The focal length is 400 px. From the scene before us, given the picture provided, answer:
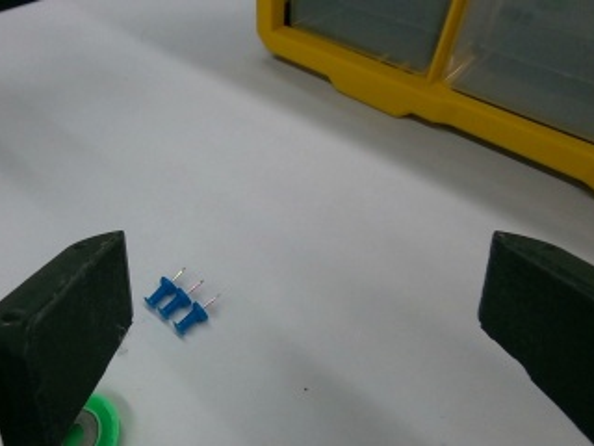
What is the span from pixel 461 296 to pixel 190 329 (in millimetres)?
118

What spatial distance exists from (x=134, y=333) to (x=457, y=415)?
12.8cm

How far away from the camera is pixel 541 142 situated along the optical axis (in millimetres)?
228

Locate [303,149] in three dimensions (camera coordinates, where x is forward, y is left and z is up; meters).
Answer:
(0.245, -0.003, 0.044)

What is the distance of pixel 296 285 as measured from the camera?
0.181m

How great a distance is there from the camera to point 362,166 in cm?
23.7

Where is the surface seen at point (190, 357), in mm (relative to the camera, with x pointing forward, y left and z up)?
(157, 42, -53)

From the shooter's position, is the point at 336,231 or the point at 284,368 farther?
the point at 336,231

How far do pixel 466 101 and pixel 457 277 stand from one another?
4.51 inches

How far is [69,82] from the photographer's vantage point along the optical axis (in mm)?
285

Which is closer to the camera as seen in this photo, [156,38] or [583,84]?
[583,84]

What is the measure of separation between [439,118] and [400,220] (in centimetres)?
8.5

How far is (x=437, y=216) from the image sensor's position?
0.703 feet

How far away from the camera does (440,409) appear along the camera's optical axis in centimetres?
15.0

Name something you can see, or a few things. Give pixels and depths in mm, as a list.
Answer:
- green tape roll (91, 424): 134 mm
- yellow organizer (470, 84): 244 mm

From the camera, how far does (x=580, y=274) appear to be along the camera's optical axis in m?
0.076

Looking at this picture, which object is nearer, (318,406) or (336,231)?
(318,406)

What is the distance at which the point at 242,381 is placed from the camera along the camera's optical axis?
0.499ft
